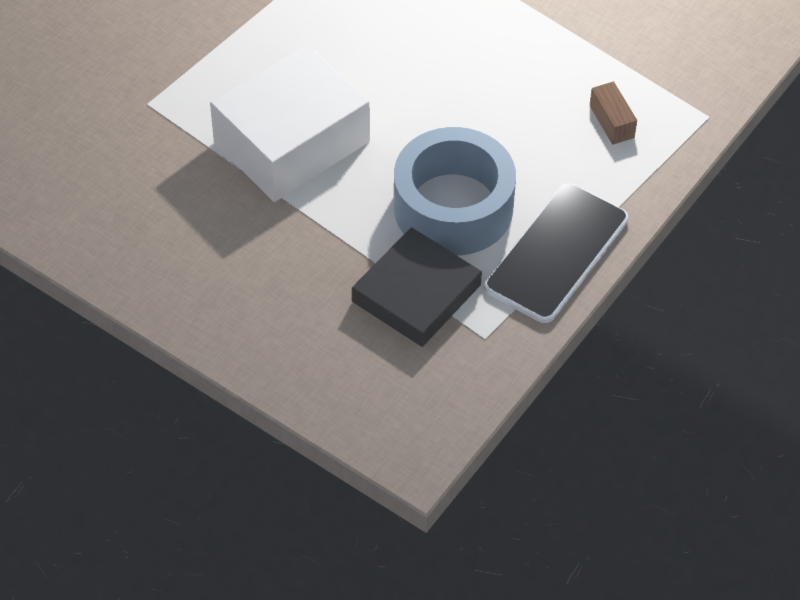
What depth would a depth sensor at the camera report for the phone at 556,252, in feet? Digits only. 6.2
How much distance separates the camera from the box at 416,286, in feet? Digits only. 6.0
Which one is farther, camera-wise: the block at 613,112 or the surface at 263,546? surface at 263,546
